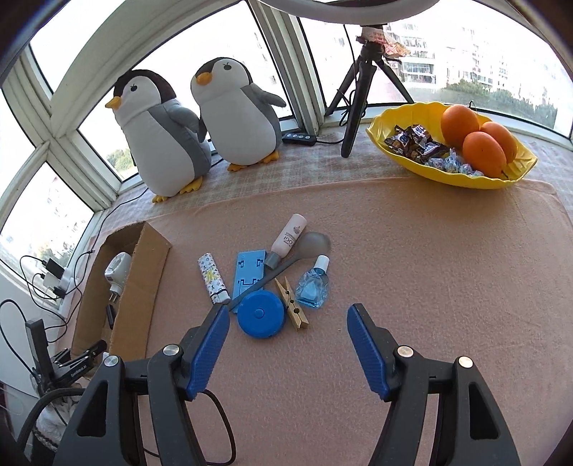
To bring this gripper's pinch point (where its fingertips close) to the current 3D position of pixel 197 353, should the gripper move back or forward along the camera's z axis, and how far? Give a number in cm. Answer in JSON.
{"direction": "back", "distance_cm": 5.7}

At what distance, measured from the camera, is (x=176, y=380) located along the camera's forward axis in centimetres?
6.1

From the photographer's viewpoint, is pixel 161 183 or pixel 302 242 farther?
pixel 161 183

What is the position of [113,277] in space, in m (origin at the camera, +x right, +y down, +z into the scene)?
(-0.272, 0.044, 0.266)

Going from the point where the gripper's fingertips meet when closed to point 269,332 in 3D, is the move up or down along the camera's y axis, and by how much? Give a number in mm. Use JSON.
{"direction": "down", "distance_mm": 45}

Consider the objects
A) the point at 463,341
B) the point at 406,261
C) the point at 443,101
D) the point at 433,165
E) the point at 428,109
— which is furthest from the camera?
the point at 443,101

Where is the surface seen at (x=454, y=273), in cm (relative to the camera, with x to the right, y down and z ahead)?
(17.5, 2.6, 18.4)

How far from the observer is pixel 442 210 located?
225mm

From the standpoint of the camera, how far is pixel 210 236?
1.052 feet

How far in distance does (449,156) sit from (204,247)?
388mm

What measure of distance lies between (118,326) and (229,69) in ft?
1.285

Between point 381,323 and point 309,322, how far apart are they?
71mm

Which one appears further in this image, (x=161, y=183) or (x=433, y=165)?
(x=161, y=183)

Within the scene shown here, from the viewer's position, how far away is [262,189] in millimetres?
344

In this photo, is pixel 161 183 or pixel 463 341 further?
pixel 161 183

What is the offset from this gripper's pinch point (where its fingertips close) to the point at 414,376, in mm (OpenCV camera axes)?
(43, 7, -71)

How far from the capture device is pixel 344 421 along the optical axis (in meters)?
0.148

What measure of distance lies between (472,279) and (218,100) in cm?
42.1

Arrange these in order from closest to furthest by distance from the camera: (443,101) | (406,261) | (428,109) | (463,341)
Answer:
(463,341) < (406,261) < (428,109) < (443,101)

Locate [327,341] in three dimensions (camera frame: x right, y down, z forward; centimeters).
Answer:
(3.7, 8.7, 19.5)

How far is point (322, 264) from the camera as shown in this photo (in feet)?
0.748

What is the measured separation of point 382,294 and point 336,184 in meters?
0.168

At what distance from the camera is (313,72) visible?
0.302m

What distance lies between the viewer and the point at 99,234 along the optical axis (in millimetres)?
519

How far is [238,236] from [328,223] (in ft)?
0.403

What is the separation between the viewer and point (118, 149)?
49.1 cm

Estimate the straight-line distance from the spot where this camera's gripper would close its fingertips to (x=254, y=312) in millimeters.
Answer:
98
